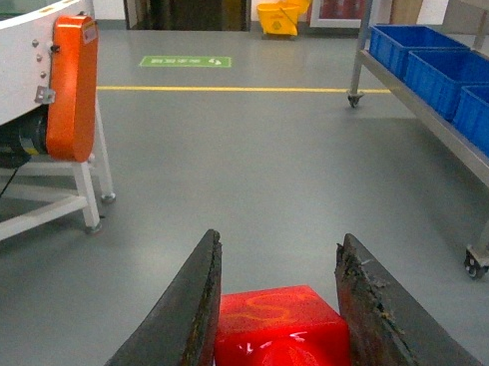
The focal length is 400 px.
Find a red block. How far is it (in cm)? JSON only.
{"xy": [282, 339], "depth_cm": 8.5}
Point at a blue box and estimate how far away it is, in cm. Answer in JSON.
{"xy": [437, 75], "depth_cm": 165.9}
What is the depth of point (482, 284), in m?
1.383
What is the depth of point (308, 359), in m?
0.082
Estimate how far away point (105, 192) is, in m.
1.711
